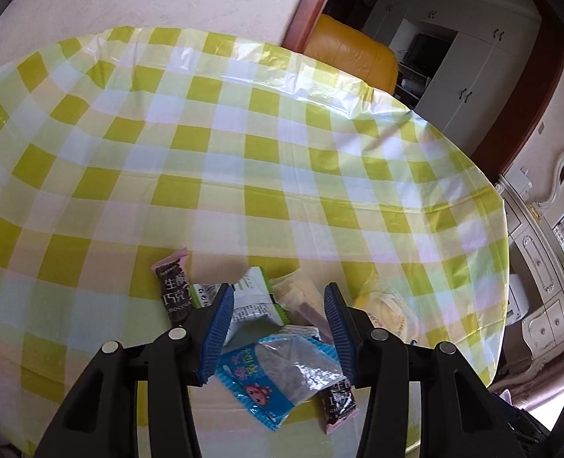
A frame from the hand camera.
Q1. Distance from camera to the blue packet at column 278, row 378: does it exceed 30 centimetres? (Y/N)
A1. N

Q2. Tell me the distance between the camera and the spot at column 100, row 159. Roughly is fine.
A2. 24 centimetres

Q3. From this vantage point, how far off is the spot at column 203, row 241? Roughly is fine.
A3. 23 centimetres

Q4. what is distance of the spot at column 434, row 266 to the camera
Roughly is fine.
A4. 34 centimetres

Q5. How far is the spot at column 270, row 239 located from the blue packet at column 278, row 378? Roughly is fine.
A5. 16 centimetres

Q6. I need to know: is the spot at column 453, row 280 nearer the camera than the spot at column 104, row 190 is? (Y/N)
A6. N

